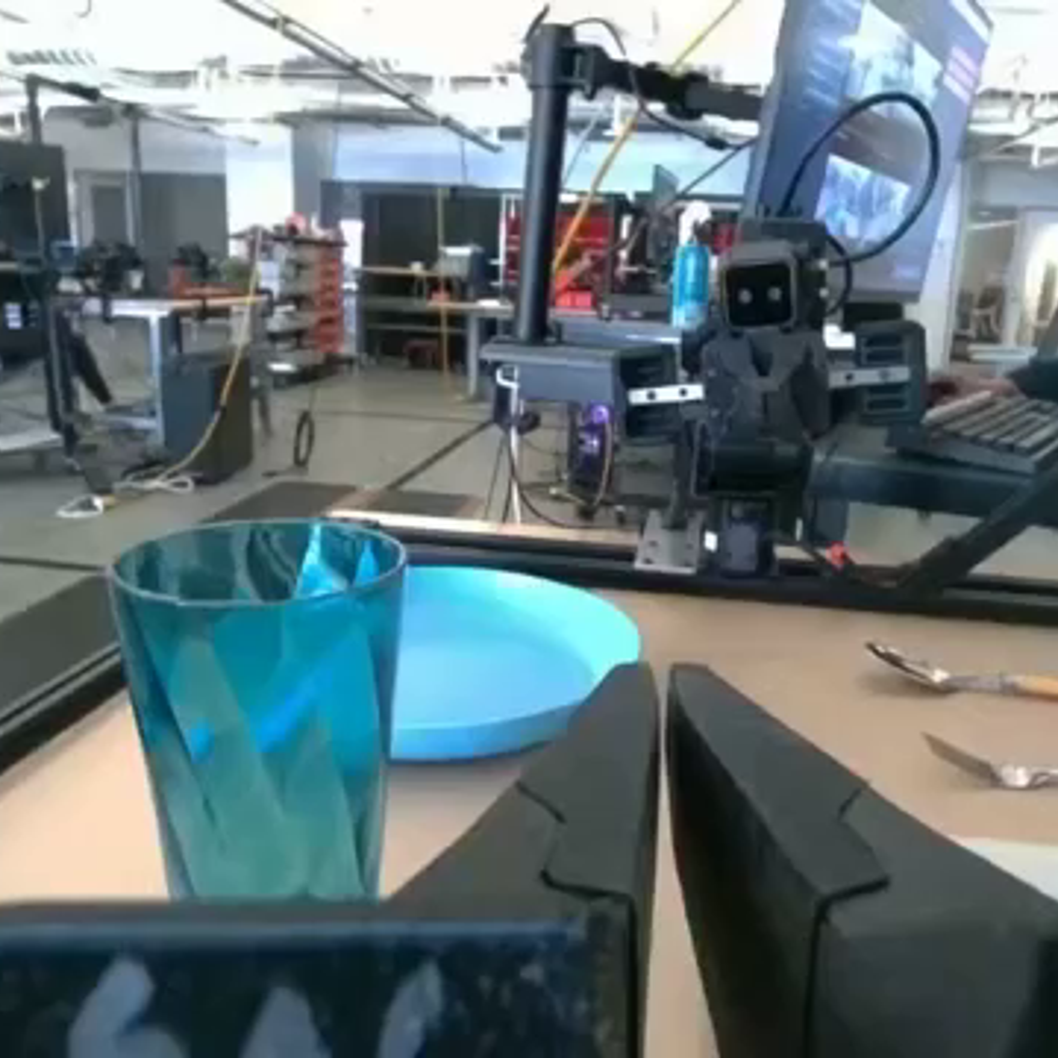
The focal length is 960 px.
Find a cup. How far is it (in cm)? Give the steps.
Location: (289, 783)
Endpoints: (133, 709), (389, 709)
Apparent size = 389 − 133 = 256 px
Actual size ≈ 7.5 cm
Distance = focal length × actual size ÷ apparent size = 960 × 7.5 ÷ 256 = 28.1 cm
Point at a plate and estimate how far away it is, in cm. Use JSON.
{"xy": [518, 642], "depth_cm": 67.5}
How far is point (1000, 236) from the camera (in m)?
5.474
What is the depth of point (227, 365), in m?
5.392
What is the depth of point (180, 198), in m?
6.189
